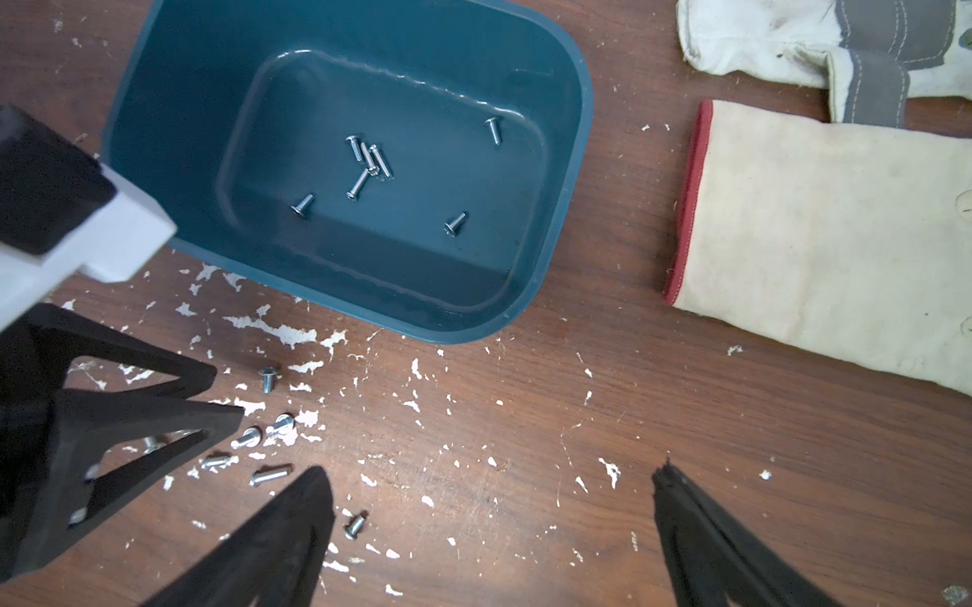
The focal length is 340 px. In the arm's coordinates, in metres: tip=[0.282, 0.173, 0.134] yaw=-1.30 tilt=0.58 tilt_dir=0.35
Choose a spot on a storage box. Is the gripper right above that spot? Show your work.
Storage box: pixel (173, 131)
Where the gripper would land: (500, 403)
Gap right in the picture: about -0.194 m
Gap up in the picture: about 0.153 m
Picture right, in the arm's axes = (cos(yaw), sin(yaw)) = (cos(-1.30), sin(-1.30)) = (0.267, -0.964)
Picture up, in the arm's axes = (-sin(yaw), cos(yaw)) = (0.964, 0.267)
Move = gap right * picture right + gap up * picture up = -0.194 * (0.267, -0.964) + 0.153 * (0.964, 0.267) = (0.096, 0.228) m
Goal = tip + move = (0.282, 0.173) + (0.096, 0.228) = (0.378, 0.401) m
Length of the move = sqrt(0.096^2 + 0.228^2) = 0.247 m
Lined up (within 0.02 m)? 0.247 >= 0.02, so no
